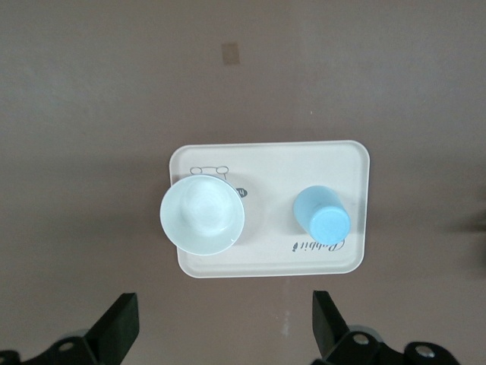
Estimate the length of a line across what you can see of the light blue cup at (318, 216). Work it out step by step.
Physical size ≈ 6.3 cm
Edge pixels: (302, 226), (341, 204)
Size in the image = √((341 − 302)² + (226 − 204)²) = 45 px
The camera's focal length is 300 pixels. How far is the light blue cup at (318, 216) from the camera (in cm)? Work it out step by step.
Depth = focal length × physical size / size in the image = 300 × 6.3 / 45 = 42.0 cm
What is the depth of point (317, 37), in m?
0.42
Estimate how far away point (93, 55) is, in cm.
42.2
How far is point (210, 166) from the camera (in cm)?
45.7
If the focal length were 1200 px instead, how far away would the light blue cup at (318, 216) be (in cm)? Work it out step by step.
Depth = focal length × physical size / size in the image = 1200 × 6.3 / 45 = 168.0 cm
